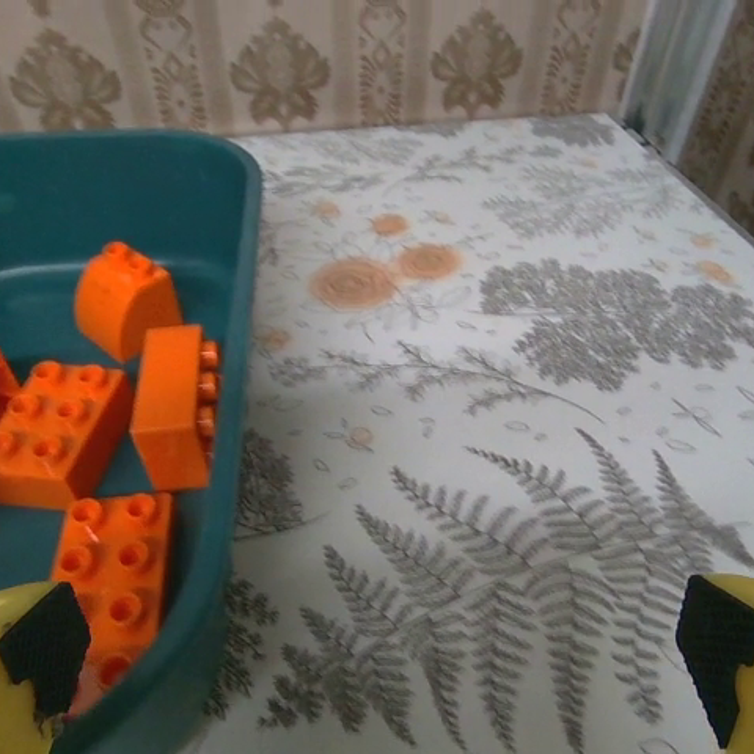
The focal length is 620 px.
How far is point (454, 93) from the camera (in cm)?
45.2
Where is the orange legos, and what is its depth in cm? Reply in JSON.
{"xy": [43, 432], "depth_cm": 19.7}
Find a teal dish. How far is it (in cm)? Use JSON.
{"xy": [27, 204], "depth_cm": 26.8}
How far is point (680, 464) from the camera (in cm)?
21.9
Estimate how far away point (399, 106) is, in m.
0.451
